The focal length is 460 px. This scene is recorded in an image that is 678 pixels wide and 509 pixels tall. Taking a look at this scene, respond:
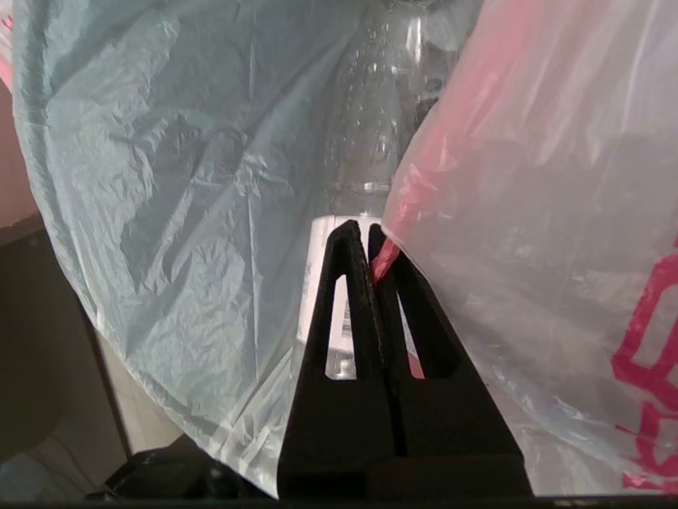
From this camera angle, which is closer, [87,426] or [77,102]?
[77,102]

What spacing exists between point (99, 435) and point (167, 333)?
0.968 metres

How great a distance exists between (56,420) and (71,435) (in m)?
0.059

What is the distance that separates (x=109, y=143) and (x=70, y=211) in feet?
0.129

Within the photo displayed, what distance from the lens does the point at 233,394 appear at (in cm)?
21.2

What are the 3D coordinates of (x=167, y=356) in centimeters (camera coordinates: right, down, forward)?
(-8.3, 4.9, 21.6)

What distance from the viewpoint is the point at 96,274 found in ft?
0.664

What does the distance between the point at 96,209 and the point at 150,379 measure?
87 millimetres

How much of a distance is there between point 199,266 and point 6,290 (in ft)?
2.396

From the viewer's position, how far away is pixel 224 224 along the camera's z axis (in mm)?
198

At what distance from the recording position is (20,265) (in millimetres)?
739

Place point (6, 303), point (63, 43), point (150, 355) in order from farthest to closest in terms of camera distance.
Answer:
point (6, 303) > point (150, 355) > point (63, 43)

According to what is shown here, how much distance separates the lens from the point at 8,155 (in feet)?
1.967

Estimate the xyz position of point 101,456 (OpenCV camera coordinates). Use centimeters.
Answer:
(-54.0, 45.8, 100.7)

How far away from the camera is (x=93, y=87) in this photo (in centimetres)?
16.7

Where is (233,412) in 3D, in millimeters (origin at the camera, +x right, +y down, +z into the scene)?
(-51, 75, 214)

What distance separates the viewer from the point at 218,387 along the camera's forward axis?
214mm

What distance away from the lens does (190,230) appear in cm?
19.7

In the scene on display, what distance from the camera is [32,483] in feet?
2.940

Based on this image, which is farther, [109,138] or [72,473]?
[72,473]

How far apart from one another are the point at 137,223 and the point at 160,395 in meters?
0.088

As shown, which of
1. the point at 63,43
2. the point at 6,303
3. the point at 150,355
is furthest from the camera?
the point at 6,303

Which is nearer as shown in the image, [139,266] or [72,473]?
[139,266]
